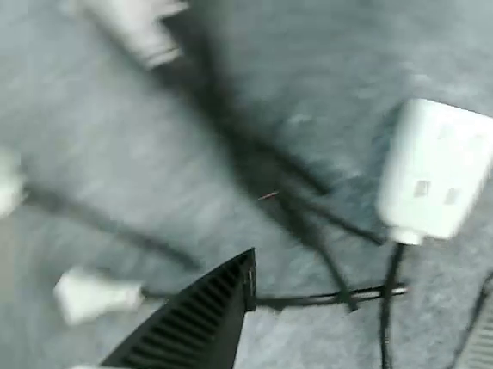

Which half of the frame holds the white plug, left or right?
right

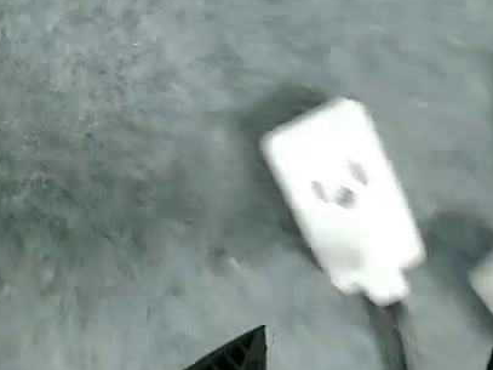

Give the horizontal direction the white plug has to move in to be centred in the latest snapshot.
left

